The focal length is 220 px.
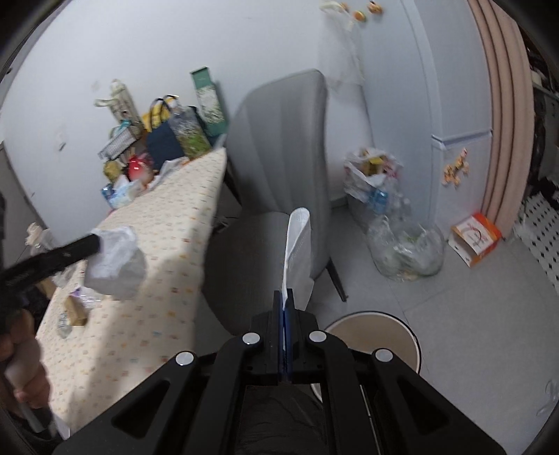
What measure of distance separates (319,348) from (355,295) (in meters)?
0.936

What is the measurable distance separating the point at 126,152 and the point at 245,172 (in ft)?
2.221

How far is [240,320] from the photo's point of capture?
526mm

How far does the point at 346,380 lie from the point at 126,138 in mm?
1187

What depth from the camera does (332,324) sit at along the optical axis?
45.1 centimetres

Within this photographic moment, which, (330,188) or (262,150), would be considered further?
(330,188)

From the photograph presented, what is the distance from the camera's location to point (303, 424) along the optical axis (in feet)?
0.792

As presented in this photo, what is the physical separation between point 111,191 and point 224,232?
0.576m

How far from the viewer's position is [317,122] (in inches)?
15.58

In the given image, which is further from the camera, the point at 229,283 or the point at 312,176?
the point at 229,283

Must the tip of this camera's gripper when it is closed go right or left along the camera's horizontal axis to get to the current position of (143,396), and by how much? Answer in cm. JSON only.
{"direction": "left", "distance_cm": 4.3}

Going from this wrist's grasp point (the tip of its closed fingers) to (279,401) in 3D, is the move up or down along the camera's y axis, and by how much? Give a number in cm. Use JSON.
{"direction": "down", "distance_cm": 22.9}

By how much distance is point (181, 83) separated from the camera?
76.6 centimetres

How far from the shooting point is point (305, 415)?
262mm

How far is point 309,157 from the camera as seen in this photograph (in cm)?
42.9

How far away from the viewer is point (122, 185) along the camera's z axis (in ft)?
2.039

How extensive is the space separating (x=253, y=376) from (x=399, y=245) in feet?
2.930

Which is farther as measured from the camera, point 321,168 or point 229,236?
point 229,236

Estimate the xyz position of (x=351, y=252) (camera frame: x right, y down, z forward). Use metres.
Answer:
(0.386, 0.064, 1.101)

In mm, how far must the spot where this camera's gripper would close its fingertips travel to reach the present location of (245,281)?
504

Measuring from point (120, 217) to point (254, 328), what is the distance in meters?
0.698

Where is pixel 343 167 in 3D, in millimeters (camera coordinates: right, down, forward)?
(379, -429, 1183)

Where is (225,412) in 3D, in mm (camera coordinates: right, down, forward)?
(-14, 46, 43)

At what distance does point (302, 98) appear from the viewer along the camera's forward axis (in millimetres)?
421

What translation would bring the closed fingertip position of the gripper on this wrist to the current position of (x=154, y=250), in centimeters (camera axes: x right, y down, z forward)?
(-20.3, -2.0, 17.5)

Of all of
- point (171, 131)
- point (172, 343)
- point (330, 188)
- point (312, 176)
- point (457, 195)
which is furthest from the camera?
point (330, 188)

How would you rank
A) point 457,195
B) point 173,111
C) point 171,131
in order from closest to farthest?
1. point 173,111
2. point 171,131
3. point 457,195
